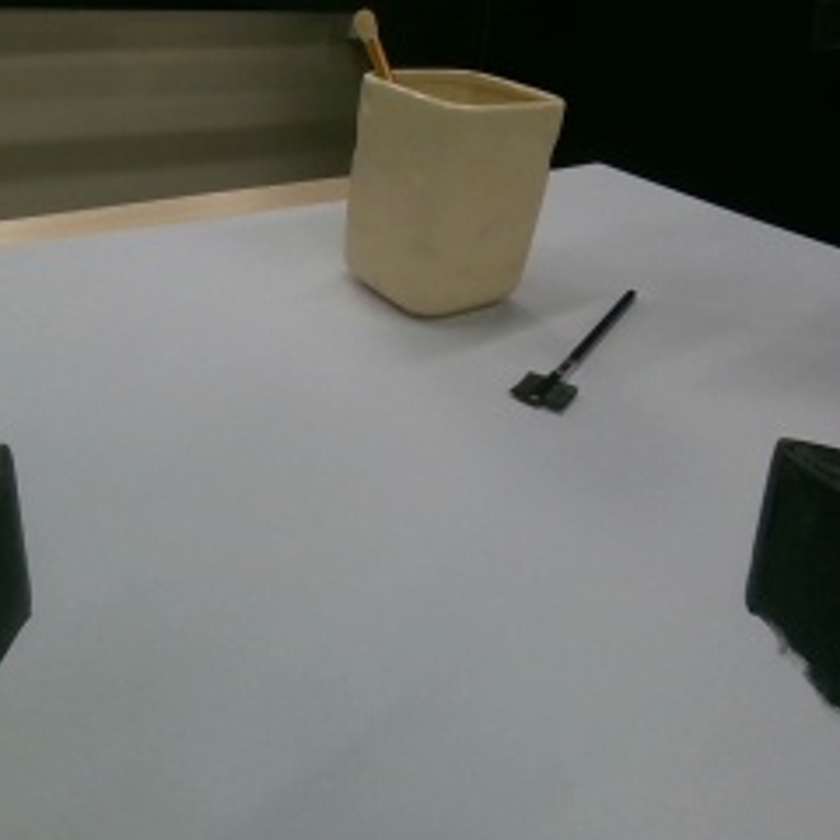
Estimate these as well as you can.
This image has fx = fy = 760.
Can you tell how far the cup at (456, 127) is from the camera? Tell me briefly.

It's roughly 34.4 cm from the lens.

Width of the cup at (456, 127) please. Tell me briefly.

Something like 9.9 cm.

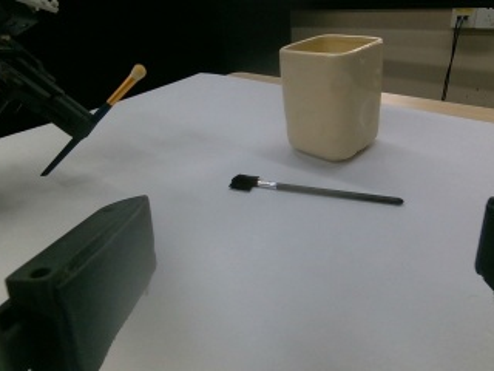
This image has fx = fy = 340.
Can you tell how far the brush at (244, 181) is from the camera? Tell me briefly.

It's roughly 33.3 cm from the lens.

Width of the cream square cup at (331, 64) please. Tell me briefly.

Something like 9.8 cm.

